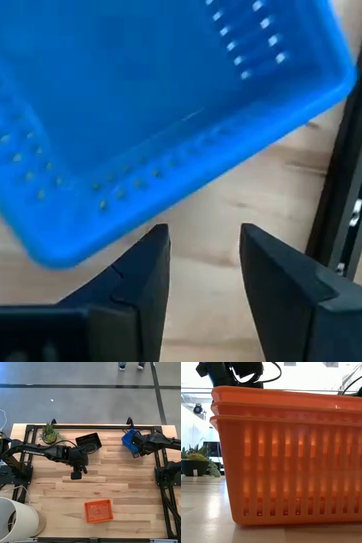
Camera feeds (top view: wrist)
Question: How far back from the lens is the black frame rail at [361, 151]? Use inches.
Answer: around 7.3 inches

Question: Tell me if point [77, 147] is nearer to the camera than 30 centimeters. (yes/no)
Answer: yes

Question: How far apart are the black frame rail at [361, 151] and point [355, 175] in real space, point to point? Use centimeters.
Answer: around 1.4 centimeters

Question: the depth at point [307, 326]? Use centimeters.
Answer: around 6.4 centimeters

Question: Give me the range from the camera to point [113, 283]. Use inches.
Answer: around 2.5 inches

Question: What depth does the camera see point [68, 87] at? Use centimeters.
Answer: around 15.3 centimeters

